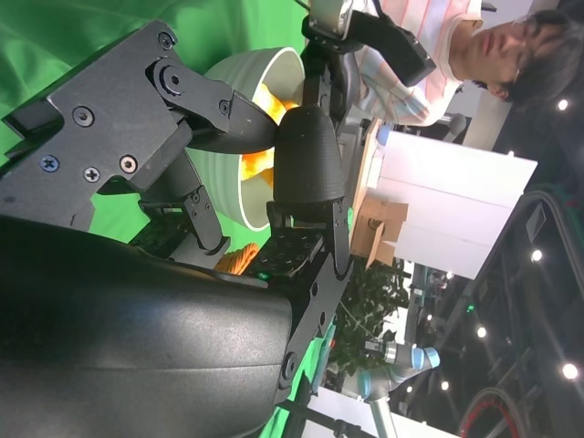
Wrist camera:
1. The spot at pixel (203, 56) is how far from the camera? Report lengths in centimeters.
~37.2cm.
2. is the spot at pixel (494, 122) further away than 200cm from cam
Yes.
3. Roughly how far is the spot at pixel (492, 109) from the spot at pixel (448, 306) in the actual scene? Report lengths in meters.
~2.807m.
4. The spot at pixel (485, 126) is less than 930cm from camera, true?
Yes.
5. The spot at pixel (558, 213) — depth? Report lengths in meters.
~3.757m.
